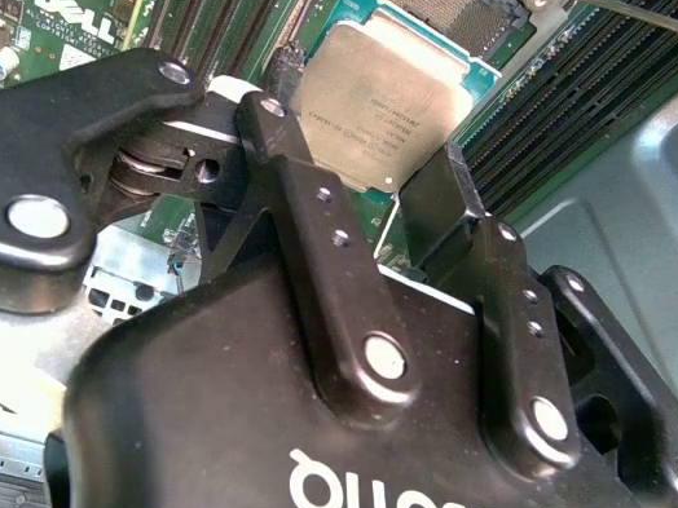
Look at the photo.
The spot at pixel (x=599, y=437) vs the spot at pixel (x=127, y=273), which is nearer the lens?
=> spot at pixel (x=599, y=437)
Which of these is closer to the viewer: the spot at pixel (x=198, y=140) or the spot at pixel (x=281, y=469)?
=> spot at pixel (x=281, y=469)
0.2 m — is the spot at pixel (x=214, y=282) closer than that to the camera? Return a boolean.
=> True
Camera-to-spot at pixel (x=461, y=345) range, in meters?
=> 0.082
What's the distance from my viewpoint to the spot at pixel (x=651, y=484), in meters?
=> 0.080
how far is it the spot at pixel (x=599, y=437) to the spot at pixel (x=651, y=484)
Use meters.
=> 0.016
